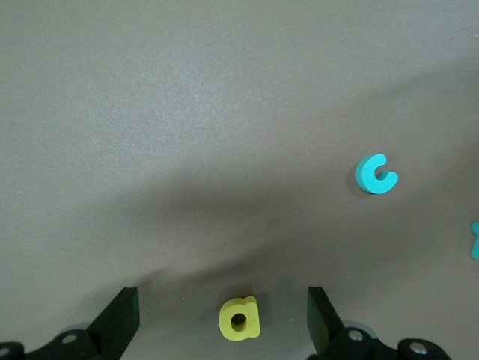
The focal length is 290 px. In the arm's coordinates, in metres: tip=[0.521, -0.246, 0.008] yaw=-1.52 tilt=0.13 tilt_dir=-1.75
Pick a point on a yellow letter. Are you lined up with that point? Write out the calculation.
Yellow letter: at (238, 313)
Going straight down, the gripper lands at: (222, 280)
Error right in the picture: about 0.010 m
Error up in the picture: about -0.023 m
Picture right, in the arm's axes = (cos(yaw), sin(yaw)) = (cos(-1.52), sin(-1.52)) = (0.051, -0.999)
Picture up, in the arm's axes = (-sin(yaw), cos(yaw)) = (0.999, 0.051)
Move = error right * picture right + error up * picture up = 0.010 * (0.051, -0.999) + (-0.023) * (0.999, 0.051) = (-0.022, -0.011) m
Goal = tip + move = (0.521, -0.246) + (-0.022, -0.011) = (0.499, -0.257) m
Distance to move = sqrt((-0.022)^2 + (-0.011)^2) = 0.025 m
Lined up (within 0.02 m)? 0.025 >= 0.02, so no
